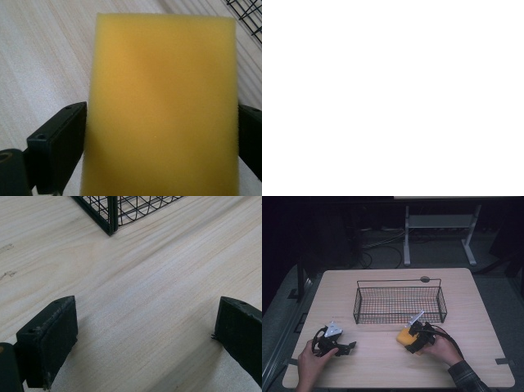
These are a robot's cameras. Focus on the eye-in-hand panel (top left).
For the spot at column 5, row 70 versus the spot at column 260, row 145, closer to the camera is the spot at column 260, row 145.
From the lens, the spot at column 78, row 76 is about 12 cm away.
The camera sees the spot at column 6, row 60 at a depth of 12 cm.
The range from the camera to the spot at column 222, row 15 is 12 cm.
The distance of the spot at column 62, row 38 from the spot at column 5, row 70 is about 4 cm.
